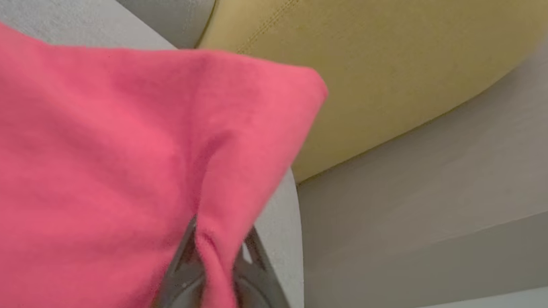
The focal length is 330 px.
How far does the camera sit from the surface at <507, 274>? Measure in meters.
0.520 meters

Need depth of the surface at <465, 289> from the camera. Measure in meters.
0.564 meters

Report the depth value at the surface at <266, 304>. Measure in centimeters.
6.6 centimeters

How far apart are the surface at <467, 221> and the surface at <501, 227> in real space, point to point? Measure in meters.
0.035 meters

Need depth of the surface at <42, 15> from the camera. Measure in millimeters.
219 millimeters

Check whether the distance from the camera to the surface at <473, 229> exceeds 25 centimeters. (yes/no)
Yes

